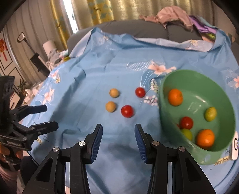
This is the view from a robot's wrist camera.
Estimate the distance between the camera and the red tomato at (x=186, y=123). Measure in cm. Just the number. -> 14.8
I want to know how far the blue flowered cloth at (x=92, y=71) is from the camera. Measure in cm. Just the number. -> 35.3
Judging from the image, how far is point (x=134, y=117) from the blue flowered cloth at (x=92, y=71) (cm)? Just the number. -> 26.0
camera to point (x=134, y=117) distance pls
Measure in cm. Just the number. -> 20.6
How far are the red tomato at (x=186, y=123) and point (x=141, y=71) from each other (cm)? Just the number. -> 22.5
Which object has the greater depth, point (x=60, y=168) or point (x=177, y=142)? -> point (x=177, y=142)
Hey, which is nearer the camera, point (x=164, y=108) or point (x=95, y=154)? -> point (x=95, y=154)
